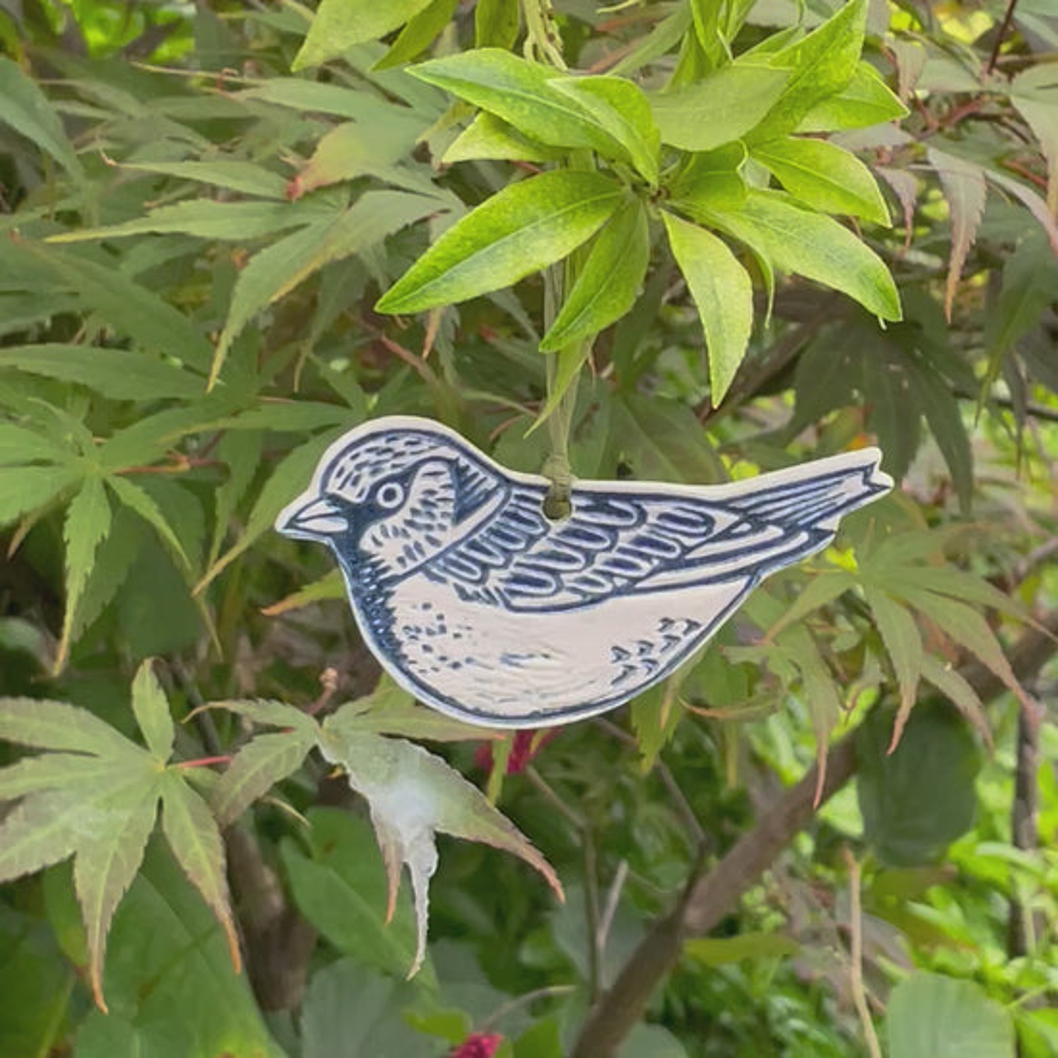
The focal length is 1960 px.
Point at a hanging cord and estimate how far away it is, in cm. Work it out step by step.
Position in the image: (558, 416)
Endpoints: (554, 266), (560, 520)
Apparent size = √((560 - 554)² + (520 - 266)²) = 254 px
True size ≈ 3.8 cm
Depth = focal length · true size / apparent size = 1960 · 3.8 / 254 = 29.3 cm
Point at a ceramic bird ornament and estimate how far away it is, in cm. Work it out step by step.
Position in the image: (541, 574)
Endpoints: (287, 533), (887, 487)
Apparent size = √((887 - 287)² + (533 - 487)²) = 602 px
True size ≈ 9.4 cm
Depth = focal length · true size / apparent size = 1960 · 9.4 / 602 = 30.6 cm
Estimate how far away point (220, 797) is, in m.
0.313
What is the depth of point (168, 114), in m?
0.367
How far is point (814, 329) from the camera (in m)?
0.419
